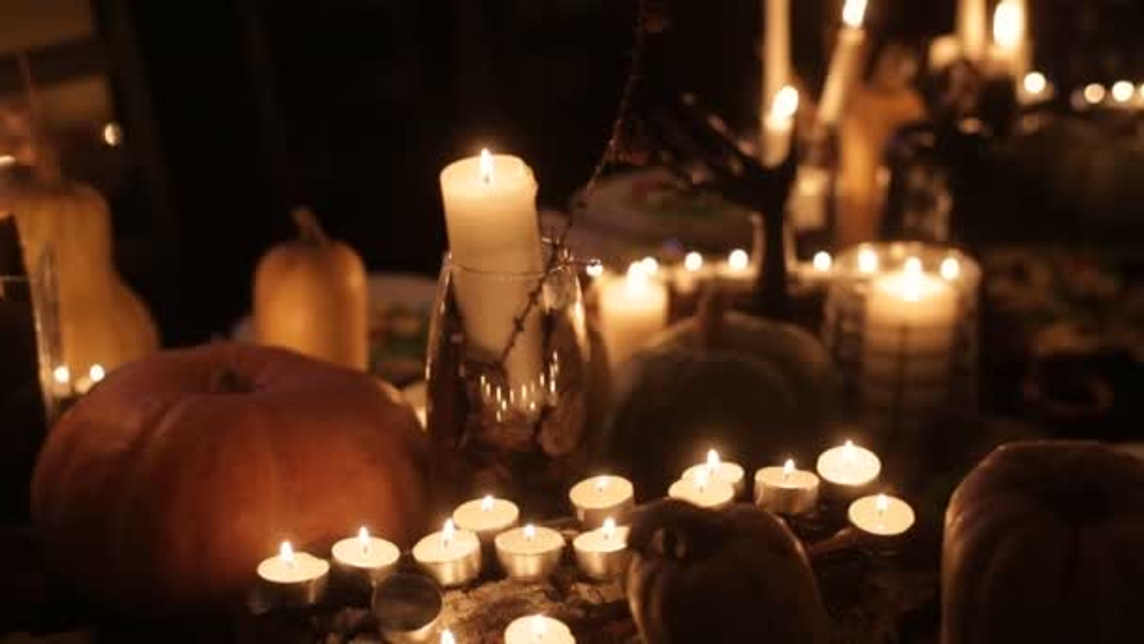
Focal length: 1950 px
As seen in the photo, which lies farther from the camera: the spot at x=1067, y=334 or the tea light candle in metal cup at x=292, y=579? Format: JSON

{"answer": "spot at x=1067, y=334"}

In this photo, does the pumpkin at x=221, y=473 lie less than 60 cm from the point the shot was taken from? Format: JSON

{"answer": false}

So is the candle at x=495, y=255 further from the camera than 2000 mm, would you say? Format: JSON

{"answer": false}

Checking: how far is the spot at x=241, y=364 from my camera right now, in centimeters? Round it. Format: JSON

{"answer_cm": 122}

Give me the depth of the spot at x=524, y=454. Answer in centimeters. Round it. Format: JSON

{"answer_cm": 117}

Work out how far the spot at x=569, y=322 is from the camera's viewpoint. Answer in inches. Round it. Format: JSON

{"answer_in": 46}

